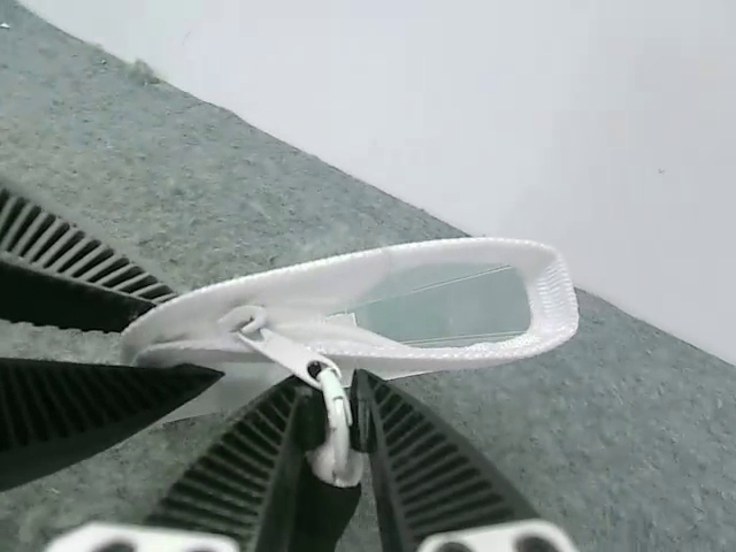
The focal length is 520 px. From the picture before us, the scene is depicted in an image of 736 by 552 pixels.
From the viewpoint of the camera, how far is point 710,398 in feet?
1.331

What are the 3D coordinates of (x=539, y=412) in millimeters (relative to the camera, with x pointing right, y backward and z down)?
(106, -343, 90)

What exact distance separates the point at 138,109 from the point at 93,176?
113mm

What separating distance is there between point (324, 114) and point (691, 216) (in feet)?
1.047

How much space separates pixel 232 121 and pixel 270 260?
205 millimetres

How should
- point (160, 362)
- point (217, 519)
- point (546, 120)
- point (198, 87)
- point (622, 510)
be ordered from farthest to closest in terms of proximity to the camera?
point (198, 87) → point (546, 120) → point (622, 510) → point (160, 362) → point (217, 519)

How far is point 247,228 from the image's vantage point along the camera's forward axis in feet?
1.301

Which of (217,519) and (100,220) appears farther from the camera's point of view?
(100,220)

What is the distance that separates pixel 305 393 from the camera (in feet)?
0.401

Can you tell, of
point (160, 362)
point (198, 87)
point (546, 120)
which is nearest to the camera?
point (160, 362)

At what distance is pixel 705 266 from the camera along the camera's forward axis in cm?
40.8

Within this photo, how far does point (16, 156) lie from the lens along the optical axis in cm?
37.8

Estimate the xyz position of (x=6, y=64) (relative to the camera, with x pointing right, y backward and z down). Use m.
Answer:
(-0.333, -0.461, -0.189)

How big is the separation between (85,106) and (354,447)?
0.452 meters

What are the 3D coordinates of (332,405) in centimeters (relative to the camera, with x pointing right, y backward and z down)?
(-1.1, -12.4, 3.1)

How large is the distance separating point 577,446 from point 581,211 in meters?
0.196

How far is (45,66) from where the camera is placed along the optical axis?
47.7 cm

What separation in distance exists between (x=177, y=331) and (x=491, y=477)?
0.092 metres

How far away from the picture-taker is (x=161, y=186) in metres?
0.403

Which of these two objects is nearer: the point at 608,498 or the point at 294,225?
the point at 608,498

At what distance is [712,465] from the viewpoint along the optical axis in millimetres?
356

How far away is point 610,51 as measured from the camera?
36.1cm

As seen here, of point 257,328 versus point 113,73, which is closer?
point 257,328
